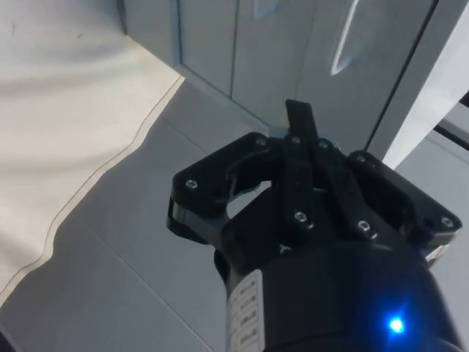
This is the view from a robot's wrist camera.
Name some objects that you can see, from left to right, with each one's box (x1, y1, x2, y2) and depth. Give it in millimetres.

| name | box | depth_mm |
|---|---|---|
| white fabric curtain | [0, 0, 182, 304] | 546 |
| gray cabinet | [117, 0, 180, 66] | 482 |
| gray cabinet | [179, 0, 237, 95] | 426 |
| gray cabinet | [232, 0, 316, 126] | 379 |
| gray cabinet | [295, 0, 433, 152] | 311 |

